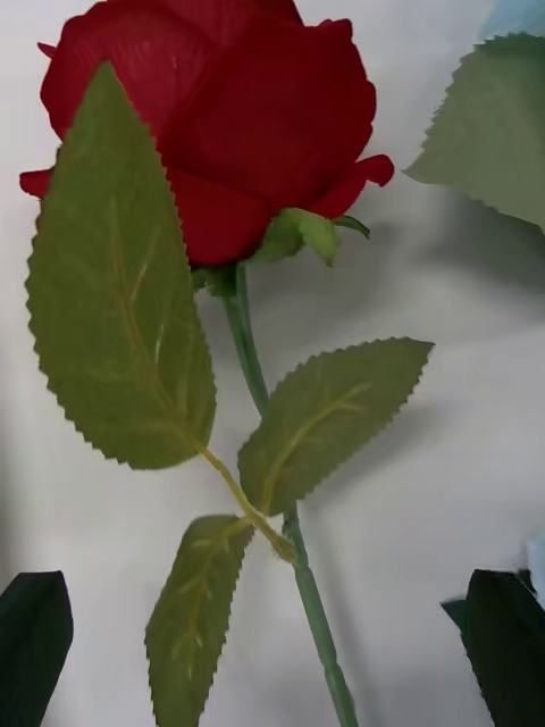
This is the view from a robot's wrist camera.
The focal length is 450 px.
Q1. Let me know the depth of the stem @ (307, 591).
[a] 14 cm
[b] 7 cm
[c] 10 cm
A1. a

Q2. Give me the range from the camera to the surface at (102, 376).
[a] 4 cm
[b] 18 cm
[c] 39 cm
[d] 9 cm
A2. d

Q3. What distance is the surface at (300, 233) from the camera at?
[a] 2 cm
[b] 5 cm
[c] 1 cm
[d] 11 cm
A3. d

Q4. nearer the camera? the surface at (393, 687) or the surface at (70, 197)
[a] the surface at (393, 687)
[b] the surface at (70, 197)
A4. b

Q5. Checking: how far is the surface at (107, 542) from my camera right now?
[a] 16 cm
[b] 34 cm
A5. a

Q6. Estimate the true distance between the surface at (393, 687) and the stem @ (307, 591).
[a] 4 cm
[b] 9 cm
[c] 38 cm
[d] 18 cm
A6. a

